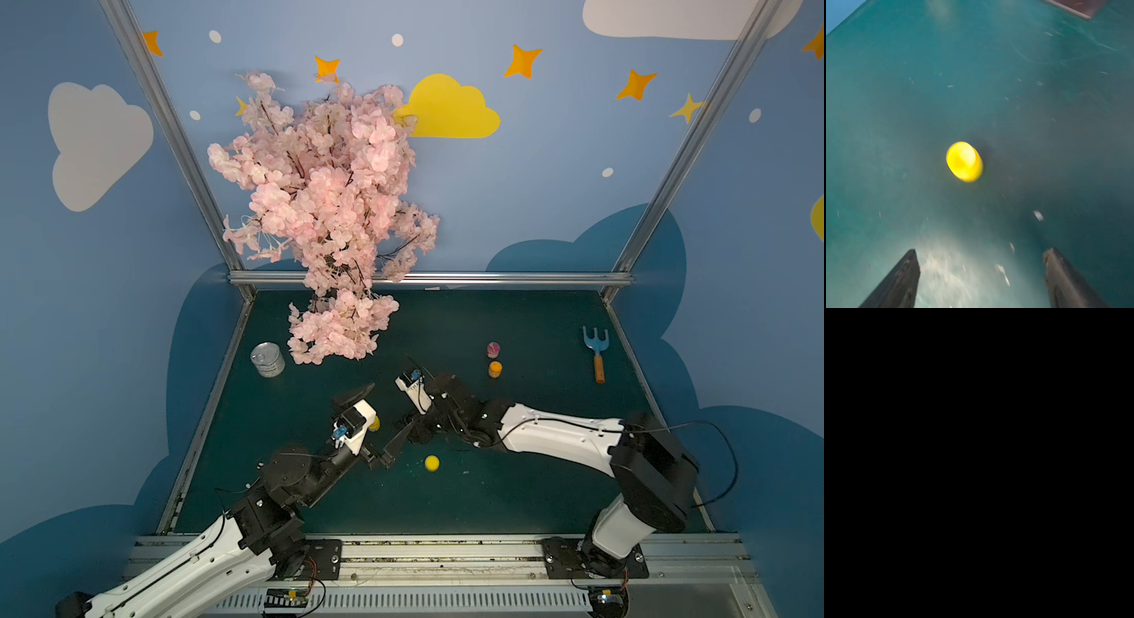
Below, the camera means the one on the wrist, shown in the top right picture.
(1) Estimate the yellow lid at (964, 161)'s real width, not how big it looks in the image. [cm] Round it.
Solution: 3cm
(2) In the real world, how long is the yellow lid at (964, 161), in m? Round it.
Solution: 0.04m
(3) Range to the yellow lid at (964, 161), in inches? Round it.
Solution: 7in
